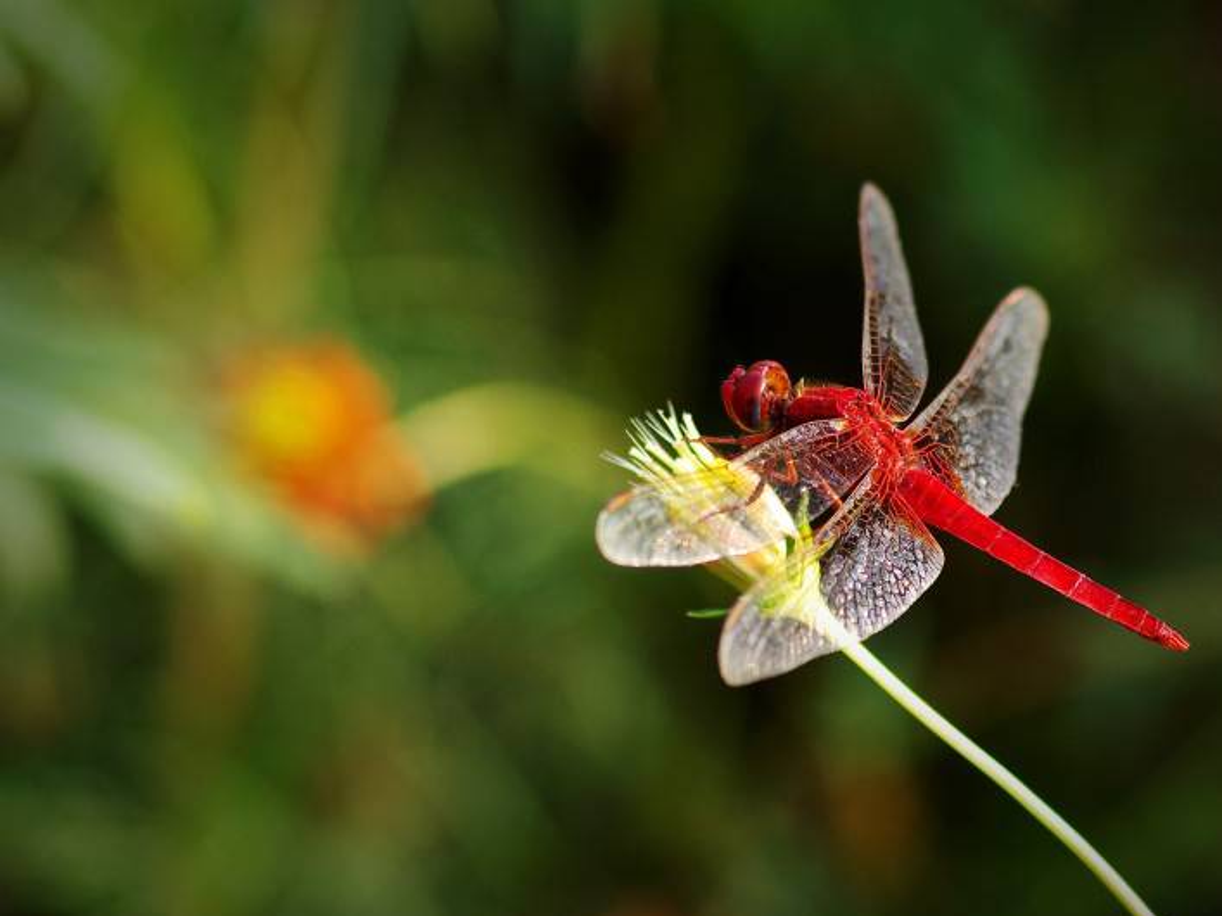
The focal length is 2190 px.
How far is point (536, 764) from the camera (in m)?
0.315
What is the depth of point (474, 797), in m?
0.311
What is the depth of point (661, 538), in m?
0.126
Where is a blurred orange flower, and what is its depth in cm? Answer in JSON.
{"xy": [322, 439], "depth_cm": 25.6}
